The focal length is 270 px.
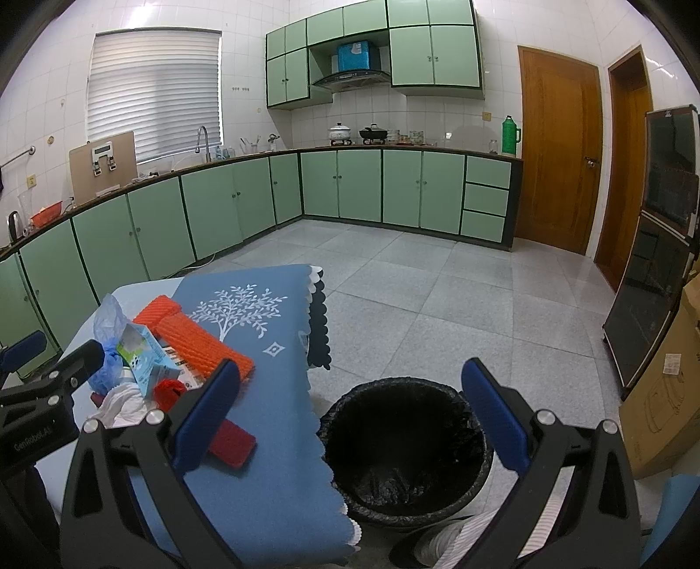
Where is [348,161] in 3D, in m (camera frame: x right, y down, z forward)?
(-0.027, -1.157, 2.284)

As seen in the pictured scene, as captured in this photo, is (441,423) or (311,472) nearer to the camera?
(311,472)

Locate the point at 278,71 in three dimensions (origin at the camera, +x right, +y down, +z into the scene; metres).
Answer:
(-0.823, -2.404, 2.182)

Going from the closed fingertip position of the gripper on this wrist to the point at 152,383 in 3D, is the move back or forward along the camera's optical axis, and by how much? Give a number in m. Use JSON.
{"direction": "forward", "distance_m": 0.082}

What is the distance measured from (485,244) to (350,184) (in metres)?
1.335

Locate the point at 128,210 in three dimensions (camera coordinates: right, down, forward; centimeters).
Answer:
(-143.4, -49.0, 121.8)

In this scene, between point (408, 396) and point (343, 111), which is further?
point (343, 111)

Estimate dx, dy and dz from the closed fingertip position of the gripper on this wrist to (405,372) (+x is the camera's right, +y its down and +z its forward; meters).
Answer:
(0.203, 0.289, 0.834)

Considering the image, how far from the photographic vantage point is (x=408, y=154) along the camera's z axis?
1996 mm

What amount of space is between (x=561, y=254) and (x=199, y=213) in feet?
10.200

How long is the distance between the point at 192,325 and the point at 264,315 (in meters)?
0.146

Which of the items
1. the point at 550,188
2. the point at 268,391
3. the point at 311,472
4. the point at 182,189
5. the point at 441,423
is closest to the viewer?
the point at 311,472

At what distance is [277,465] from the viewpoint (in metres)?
0.217

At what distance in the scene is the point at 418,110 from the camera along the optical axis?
85.80 inches

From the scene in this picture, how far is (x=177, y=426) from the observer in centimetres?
5.9

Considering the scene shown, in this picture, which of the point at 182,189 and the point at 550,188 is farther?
the point at 550,188

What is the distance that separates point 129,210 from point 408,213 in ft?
7.167

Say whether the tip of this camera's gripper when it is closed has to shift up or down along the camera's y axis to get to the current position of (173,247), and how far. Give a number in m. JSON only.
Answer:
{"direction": "up", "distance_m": 0.322}

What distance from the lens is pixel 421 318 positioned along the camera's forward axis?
1.253 meters

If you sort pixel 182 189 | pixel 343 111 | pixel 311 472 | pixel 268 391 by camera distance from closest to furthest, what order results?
pixel 311 472 → pixel 268 391 → pixel 182 189 → pixel 343 111

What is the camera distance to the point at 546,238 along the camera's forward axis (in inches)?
83.10

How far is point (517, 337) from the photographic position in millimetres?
1067

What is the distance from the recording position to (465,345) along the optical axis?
41.81 inches

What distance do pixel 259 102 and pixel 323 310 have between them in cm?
287.1

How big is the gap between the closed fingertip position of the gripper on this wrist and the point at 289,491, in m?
0.181

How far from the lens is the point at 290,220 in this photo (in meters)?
2.672

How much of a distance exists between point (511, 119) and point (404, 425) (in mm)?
2178
